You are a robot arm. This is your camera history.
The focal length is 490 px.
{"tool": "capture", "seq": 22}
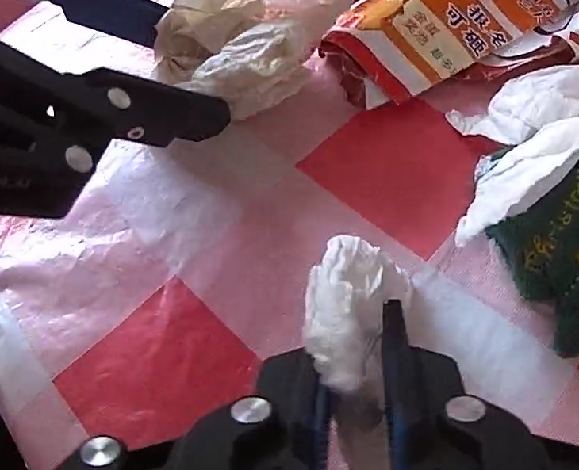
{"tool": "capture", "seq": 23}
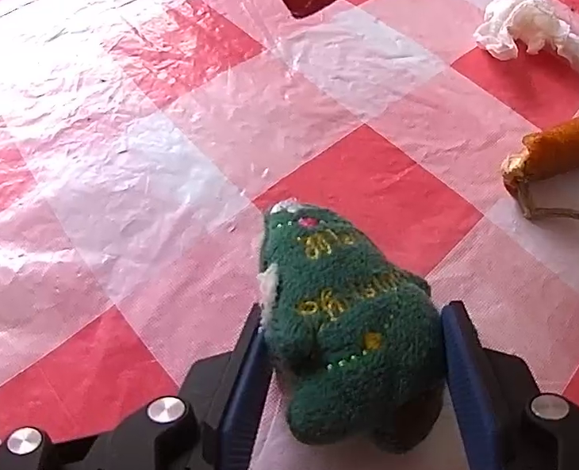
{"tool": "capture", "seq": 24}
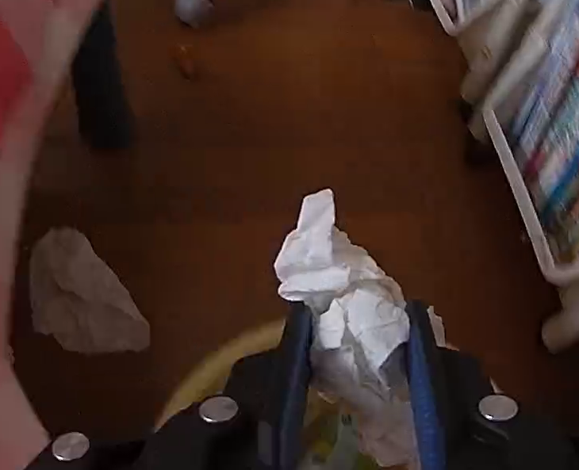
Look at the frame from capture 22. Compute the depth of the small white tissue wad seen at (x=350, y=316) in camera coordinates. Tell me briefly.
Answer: Maybe 10.7 cm.
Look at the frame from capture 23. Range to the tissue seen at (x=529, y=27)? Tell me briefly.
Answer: About 18.5 cm from the camera.
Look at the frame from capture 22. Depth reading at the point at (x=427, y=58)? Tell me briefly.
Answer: Roughly 16.5 cm from the viewpoint.
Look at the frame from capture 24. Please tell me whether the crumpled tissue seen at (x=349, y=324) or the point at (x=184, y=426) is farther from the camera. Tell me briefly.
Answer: The crumpled tissue seen at (x=349, y=324), it's more distant.
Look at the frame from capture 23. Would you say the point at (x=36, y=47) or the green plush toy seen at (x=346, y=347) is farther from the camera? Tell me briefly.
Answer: The point at (x=36, y=47), I'd say.
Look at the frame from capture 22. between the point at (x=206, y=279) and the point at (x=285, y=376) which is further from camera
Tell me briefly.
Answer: The point at (x=206, y=279), by depth.
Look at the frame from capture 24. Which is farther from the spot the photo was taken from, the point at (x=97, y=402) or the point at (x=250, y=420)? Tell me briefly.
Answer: My answer is the point at (x=97, y=402).
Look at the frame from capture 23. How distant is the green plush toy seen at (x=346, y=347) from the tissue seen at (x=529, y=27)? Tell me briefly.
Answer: I'd say 17.3 cm.
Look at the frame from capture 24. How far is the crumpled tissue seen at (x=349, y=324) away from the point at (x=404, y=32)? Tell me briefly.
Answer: Roughly 77.0 cm.
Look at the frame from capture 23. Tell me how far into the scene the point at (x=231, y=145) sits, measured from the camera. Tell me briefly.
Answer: Estimated at 16.6 cm.
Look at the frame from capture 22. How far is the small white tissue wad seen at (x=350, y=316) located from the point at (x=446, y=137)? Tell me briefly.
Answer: Straight line: 8.6 cm.
